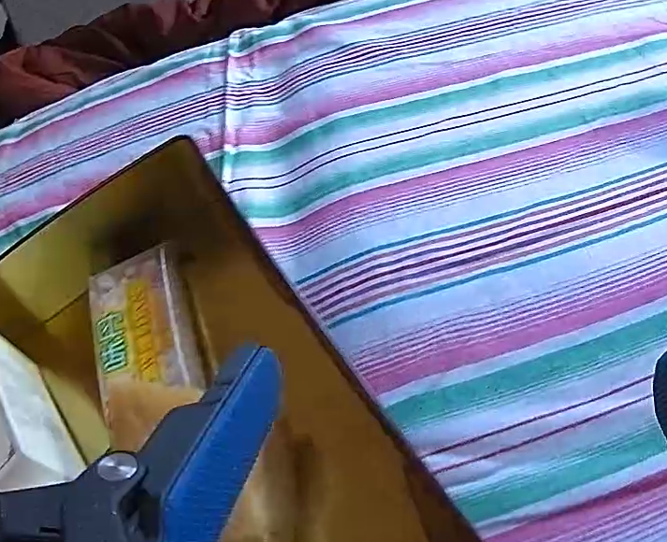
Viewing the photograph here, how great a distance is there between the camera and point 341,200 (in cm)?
29.4

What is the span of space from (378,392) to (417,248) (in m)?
0.072

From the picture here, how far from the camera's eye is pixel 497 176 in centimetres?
27.7

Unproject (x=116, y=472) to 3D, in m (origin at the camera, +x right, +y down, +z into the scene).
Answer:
(-0.035, 0.031, 0.082)

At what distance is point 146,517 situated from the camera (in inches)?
2.99

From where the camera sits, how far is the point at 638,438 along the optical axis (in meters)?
0.183

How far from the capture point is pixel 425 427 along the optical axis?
21.3cm

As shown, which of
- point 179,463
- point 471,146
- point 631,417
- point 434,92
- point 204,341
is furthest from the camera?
point 434,92

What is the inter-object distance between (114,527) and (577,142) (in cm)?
27.9

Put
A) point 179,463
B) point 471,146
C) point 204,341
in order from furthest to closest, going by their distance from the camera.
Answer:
point 471,146 > point 204,341 > point 179,463

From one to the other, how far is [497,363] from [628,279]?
0.070 m

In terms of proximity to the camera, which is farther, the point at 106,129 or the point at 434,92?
the point at 106,129

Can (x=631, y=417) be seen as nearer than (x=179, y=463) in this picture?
No

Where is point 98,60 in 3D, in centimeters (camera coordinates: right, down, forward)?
(-24.7, -19.9, 52.1)

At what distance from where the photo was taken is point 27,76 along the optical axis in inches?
19.71

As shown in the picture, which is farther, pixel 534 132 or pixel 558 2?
pixel 558 2

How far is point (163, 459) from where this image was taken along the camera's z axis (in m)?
0.086

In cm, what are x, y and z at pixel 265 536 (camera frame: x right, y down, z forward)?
(-2.6, 8.8, 17.6)

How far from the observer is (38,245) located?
0.279m

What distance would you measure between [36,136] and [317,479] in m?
0.382

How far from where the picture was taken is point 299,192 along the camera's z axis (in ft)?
1.031

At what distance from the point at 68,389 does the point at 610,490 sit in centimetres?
25.4

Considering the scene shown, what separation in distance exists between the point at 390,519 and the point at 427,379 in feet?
0.189
